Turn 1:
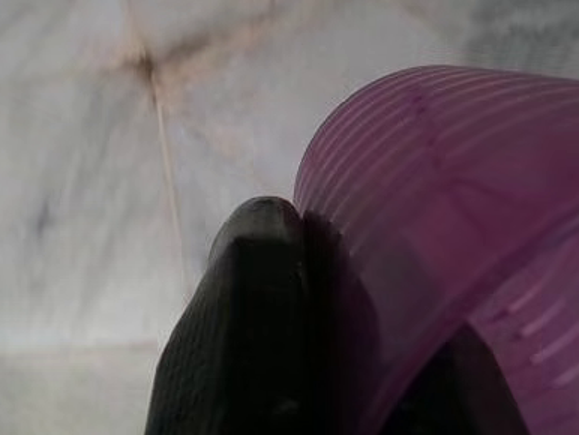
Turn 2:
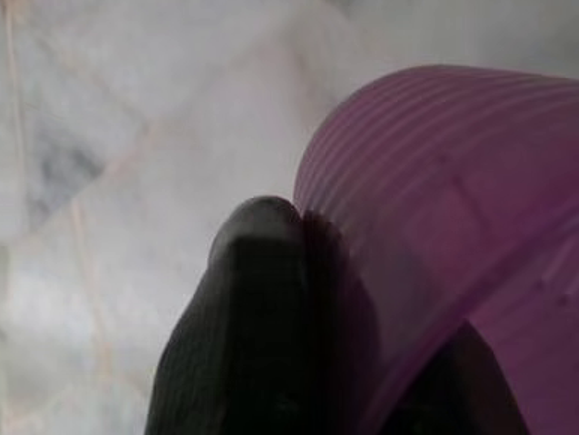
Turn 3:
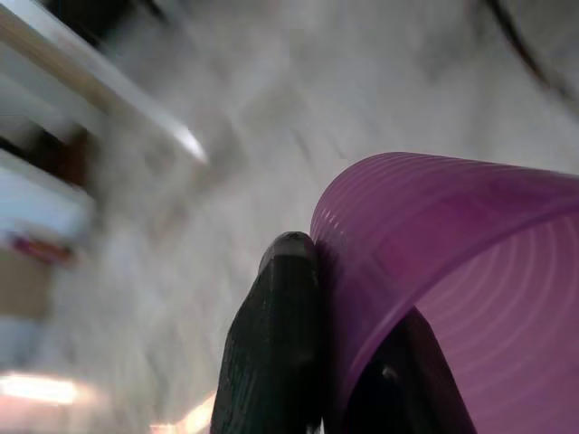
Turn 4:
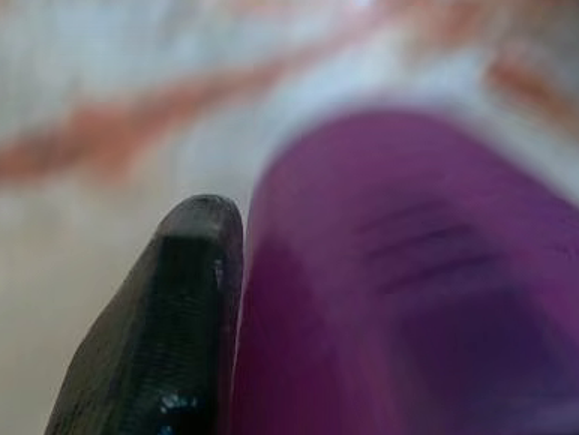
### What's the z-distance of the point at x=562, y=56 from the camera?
~17.7 cm

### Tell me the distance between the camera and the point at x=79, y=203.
~16.3 cm

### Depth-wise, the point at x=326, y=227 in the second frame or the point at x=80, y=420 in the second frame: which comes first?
the point at x=326, y=227 in the second frame

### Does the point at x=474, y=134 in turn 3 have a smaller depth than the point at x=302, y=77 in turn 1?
no

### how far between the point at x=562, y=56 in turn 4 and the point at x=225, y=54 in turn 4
~9.8 cm

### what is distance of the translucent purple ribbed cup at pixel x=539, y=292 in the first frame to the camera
~13.0 cm

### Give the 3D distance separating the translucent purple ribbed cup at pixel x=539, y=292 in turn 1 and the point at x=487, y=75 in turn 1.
~5.2 cm

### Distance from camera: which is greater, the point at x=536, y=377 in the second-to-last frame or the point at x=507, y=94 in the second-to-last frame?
the point at x=507, y=94 in the second-to-last frame

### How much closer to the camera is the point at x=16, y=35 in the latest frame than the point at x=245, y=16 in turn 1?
49.3 cm

